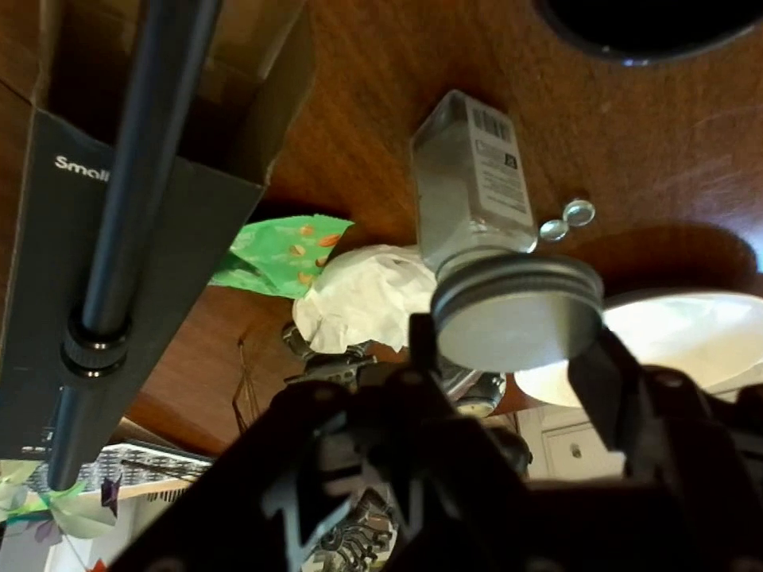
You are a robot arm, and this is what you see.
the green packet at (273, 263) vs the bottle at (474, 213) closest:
the bottle
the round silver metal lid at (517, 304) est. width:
4.3 centimeters
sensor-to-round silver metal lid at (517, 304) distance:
13.8 centimeters
